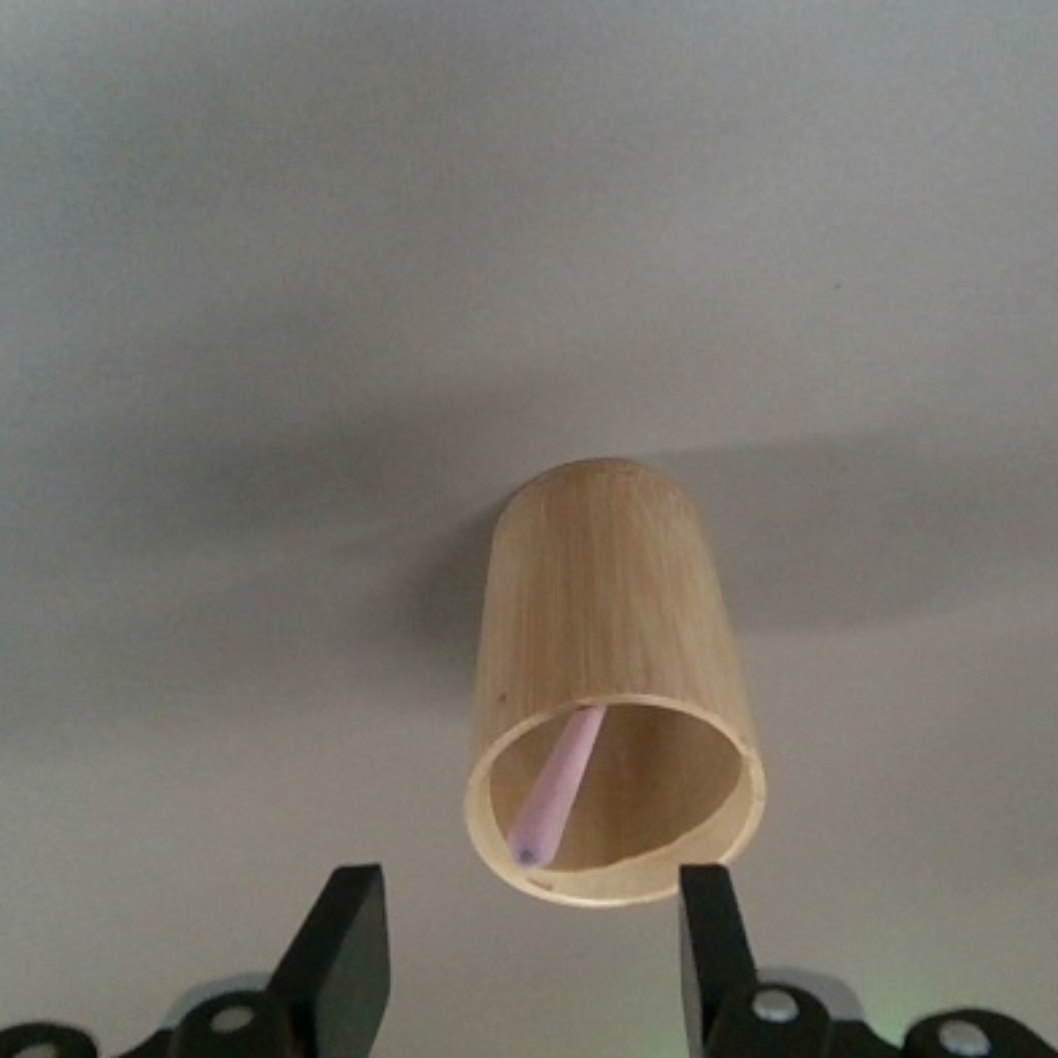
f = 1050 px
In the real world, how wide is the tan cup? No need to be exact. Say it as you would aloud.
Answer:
eight centimetres
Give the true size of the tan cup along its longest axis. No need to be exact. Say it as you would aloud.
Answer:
fourteen centimetres
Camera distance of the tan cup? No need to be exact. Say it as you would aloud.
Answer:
thirty centimetres
